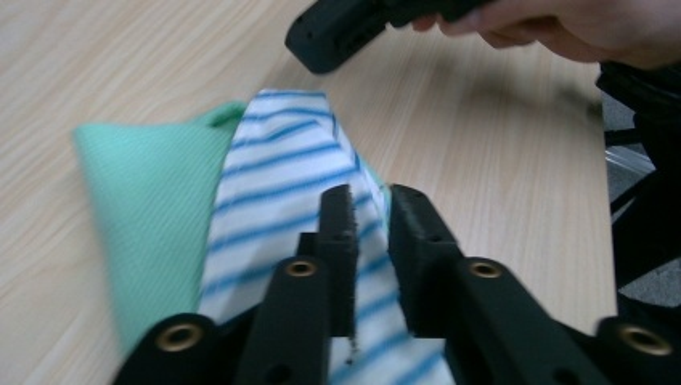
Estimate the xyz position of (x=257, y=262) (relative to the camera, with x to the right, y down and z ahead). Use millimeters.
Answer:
(-32, 27, 134)

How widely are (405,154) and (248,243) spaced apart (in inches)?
4.29

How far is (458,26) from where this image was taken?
151 millimetres

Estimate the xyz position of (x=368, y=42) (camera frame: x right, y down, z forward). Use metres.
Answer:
(0.012, -0.067, 0.154)

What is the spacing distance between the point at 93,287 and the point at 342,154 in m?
0.122

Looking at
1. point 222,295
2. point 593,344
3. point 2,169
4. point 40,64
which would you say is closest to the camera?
point 593,344

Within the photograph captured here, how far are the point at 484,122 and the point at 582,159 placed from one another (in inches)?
2.74

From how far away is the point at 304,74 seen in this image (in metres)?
0.226

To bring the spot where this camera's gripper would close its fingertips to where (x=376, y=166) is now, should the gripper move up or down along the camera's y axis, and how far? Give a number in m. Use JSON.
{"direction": "up", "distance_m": 0.023}

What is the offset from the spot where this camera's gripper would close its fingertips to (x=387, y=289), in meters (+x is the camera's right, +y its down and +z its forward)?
(0.009, 0.032, 0.027)

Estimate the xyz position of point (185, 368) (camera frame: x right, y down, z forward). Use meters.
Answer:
(-0.023, 0.026, 0.051)

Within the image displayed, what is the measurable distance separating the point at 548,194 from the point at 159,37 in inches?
10.26

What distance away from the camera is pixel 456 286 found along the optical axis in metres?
0.070

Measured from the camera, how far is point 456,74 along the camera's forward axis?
0.824ft

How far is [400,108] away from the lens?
0.740ft

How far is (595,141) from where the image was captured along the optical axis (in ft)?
0.788

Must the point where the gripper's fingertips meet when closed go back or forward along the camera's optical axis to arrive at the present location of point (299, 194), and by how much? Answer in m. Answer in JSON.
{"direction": "forward", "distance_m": 0.047}

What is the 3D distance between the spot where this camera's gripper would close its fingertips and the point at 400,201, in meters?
0.018

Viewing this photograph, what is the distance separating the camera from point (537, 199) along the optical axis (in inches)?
8.10

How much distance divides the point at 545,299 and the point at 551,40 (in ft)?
0.439

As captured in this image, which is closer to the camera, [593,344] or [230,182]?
[593,344]

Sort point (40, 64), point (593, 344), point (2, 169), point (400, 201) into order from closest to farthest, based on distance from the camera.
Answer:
1. point (593, 344)
2. point (400, 201)
3. point (2, 169)
4. point (40, 64)

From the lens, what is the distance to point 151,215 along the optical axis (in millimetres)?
150

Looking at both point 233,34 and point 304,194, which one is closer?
point 304,194

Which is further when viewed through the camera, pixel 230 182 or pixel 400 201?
pixel 230 182

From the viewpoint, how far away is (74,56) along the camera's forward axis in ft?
0.656

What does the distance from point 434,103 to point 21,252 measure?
0.755 feet
